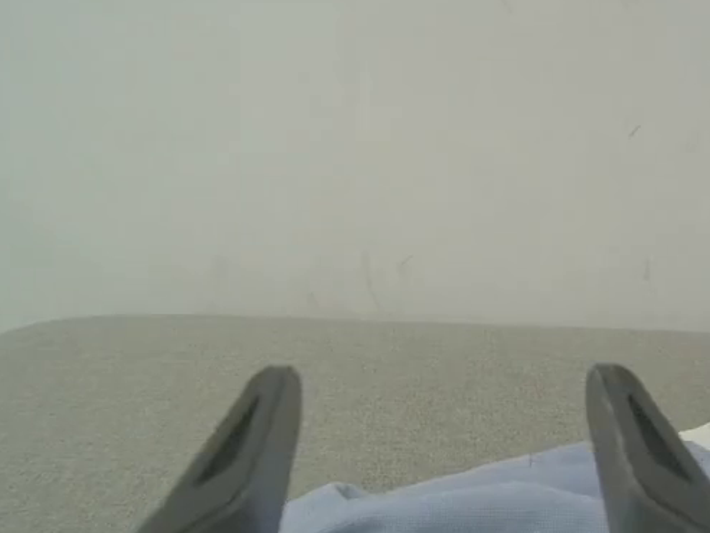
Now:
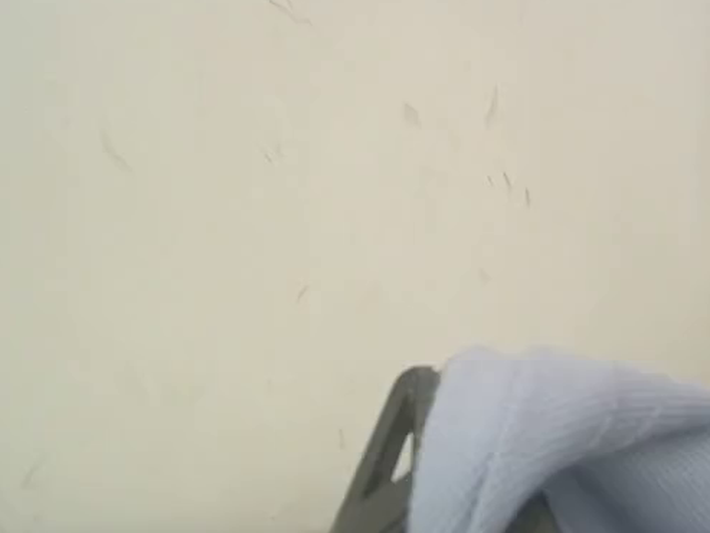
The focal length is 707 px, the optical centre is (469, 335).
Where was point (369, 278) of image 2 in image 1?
[695, 124]
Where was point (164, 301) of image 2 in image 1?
[523, 132]
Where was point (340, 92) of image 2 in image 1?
out of view
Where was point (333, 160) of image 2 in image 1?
[680, 11]
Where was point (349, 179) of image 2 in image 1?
[691, 29]
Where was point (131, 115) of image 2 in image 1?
out of view
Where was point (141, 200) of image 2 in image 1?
[517, 43]
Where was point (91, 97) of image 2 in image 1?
out of view
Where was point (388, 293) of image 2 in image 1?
out of view
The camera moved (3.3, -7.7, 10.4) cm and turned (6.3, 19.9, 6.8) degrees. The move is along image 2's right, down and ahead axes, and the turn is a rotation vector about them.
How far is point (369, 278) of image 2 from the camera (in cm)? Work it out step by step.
Same point in image 1: (695, 124)
Lens distortion: small
Without the rotation = (695, 124) rotated by (-6.3, -19.9, -6.8) degrees = (420, 204)
Shift in y = 204 - 278 = -74 px
Pixels from centre = 204 - 335 = -131 px
Depth = (focal length * move down - pixels from centre * move ahead) / shift = (707 * (-7.7) - (-131) * 10.4) / (-74) = (-5443.9 - (-1362.4)) / (-74) = -4081.5 / (-74) = 55.2 cm
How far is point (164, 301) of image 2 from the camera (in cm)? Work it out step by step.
Same point in image 1: (523, 132)
Lens distortion: small
Without the rotation = (523, 132) rotated by (-6.3, -19.9, -6.8) degrees = (254, 218)
Shift in x = 254 - 164 = 90 px
Pixels from centre = 254 - 469 = -215 px
Depth = (focal length * move right - pixels from centre * move ahead) / shift = (707 * 3.3 - (-215) * 10.4) / 90 = (2333.1 - (-2236)) / 90 = 4569.1 / 90 = 50.8 cm
